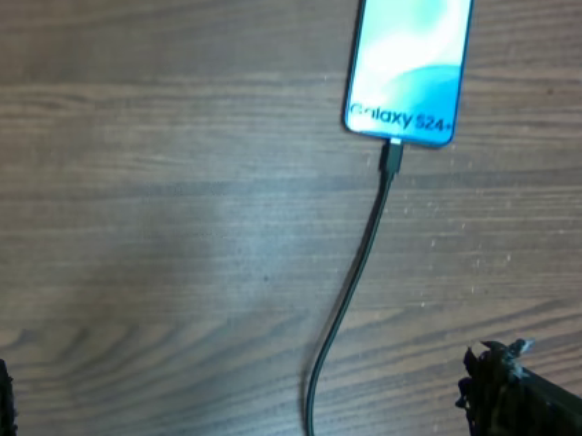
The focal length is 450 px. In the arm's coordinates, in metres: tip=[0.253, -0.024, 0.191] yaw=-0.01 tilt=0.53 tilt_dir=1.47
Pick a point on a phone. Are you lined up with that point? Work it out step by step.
Phone: at (414, 15)
Where the gripper would land: (209, 296)
Error right in the picture ≈ 0.137 m
Error up in the picture ≈ 0.191 m
Picture right, in the arm's axes = (cos(yaw), sin(yaw)) = (cos(-0.01), sin(-0.01)) = (1.000, -0.010)
Picture up, in the arm's axes = (-sin(yaw), cos(yaw)) = (0.010, 1.000)
Move = error right · picture right + error up · picture up = 0.137 · (1.000, -0.010) + 0.191 · (0.010, 1.000) = (0.139, 0.190) m
New position = tip + move = (0.253, -0.024) + (0.139, 0.190) = (0.392, 0.166) m
Distance to move = √(0.139² + 0.190²) = 0.235 m
Lined up (within 0.02 m)? 0.235 ≥ 0.02, so no
